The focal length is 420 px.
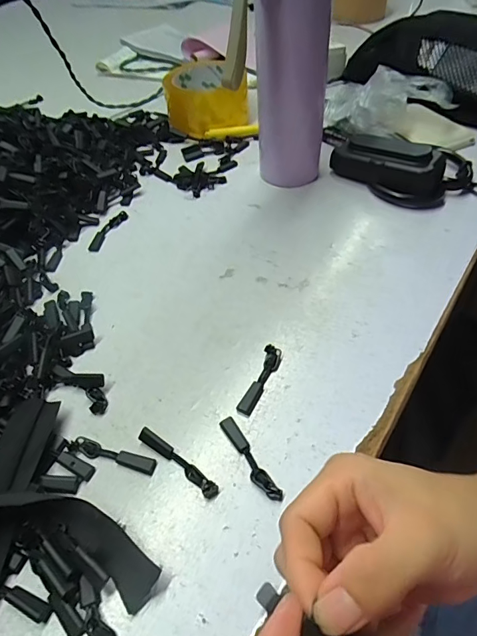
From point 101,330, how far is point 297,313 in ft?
0.51

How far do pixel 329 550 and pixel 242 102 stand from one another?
0.52 meters

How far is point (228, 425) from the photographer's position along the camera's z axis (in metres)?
0.27

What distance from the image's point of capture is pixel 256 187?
445mm

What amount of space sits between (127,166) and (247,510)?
39.2 centimetres

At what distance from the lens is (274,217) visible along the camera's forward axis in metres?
0.41

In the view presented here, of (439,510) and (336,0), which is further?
(336,0)

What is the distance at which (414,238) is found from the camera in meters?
0.38

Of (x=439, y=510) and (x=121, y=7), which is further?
(x=121, y=7)

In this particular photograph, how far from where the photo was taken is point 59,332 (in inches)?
12.52

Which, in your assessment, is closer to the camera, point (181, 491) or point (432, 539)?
point (432, 539)

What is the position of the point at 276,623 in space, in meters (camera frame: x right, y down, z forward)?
(0.013, 0.108, 0.147)

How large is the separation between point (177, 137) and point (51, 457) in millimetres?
404

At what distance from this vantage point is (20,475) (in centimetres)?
24.3

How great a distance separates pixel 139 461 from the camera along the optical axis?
0.839 ft

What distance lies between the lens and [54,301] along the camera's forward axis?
34.9cm

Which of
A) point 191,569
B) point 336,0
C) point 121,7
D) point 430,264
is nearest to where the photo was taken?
point 191,569

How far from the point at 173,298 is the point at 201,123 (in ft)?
0.91

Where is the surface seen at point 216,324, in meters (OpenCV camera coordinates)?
(-0.017, 0.005, 0.327)

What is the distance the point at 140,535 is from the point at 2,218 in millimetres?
309

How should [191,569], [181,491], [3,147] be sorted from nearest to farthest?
[191,569] < [181,491] < [3,147]

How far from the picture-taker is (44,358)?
30.0 cm

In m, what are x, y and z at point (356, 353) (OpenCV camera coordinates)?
(0.085, 0.026, 0.303)
